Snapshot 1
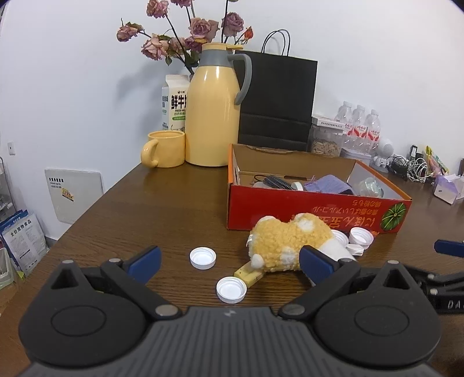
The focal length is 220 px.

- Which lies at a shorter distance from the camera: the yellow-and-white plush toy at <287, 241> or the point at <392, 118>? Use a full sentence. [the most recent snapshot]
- The yellow-and-white plush toy at <287, 241> and the point at <392, 118> differ in depth, and the closer of them is the yellow-and-white plush toy at <287, 241>.
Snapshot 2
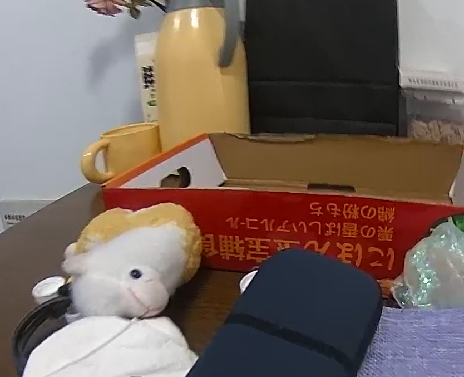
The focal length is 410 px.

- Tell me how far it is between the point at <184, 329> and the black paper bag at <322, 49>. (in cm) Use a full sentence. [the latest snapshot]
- The direct distance between the point at <184, 329> and the black paper bag at <322, 49> works out to 51.6 centimeters.
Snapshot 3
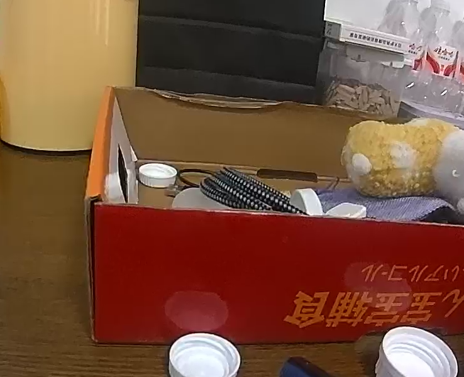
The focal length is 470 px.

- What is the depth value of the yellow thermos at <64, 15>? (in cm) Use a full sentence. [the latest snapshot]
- The yellow thermos at <64, 15> sits 37.1 centimeters from the camera.
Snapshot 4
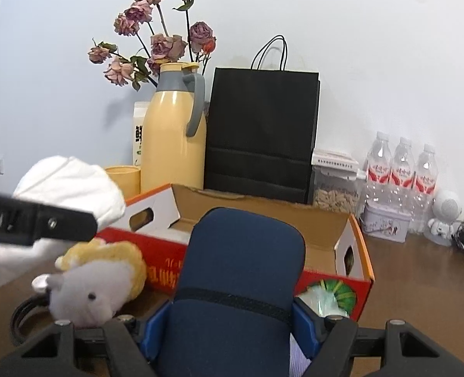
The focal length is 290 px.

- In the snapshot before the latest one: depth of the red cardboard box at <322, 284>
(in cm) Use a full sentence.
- The depth of the red cardboard box at <322, 284> is 20.0 centimeters.
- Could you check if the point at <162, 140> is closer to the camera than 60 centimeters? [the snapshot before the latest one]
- Yes.
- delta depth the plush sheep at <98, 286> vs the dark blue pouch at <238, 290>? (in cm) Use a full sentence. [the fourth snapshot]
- The extra depth of the plush sheep at <98, 286> over the dark blue pouch at <238, 290> is 9.1 centimeters.
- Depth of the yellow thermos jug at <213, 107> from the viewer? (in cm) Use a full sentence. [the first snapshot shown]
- Looking through the camera, the yellow thermos jug at <213, 107> is about 47.3 centimeters away.
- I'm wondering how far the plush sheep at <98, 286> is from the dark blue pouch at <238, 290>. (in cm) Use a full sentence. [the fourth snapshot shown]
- The direct distance between the dark blue pouch at <238, 290> and the plush sheep at <98, 286> works out to 15.0 centimeters.
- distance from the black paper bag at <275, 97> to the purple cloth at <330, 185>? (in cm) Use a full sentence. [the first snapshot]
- The segment joining the black paper bag at <275, 97> and the purple cloth at <330, 185> has a length of 34.4 centimeters.
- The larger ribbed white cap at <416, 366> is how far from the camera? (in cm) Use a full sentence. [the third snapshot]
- Measured from the camera, the larger ribbed white cap at <416, 366> is 19.4 centimeters away.
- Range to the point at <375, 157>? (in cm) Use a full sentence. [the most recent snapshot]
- Seen from the camera, the point at <375, 157> lies at a depth of 63.7 centimeters.
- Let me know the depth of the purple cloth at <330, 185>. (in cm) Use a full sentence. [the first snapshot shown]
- The camera's distance to the purple cloth at <330, 185> comes out to 38.5 centimeters.
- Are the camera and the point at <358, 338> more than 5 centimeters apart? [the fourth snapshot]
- Yes.
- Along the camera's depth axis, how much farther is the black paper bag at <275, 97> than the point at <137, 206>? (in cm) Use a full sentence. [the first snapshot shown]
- Relative to the point at <137, 206>, the black paper bag at <275, 97> is further back by 24.7 centimeters.
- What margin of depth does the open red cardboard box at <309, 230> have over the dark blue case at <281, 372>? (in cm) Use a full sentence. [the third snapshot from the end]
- The open red cardboard box at <309, 230> sits deeper in the scene than the dark blue case at <281, 372>, by 12.3 centimeters.
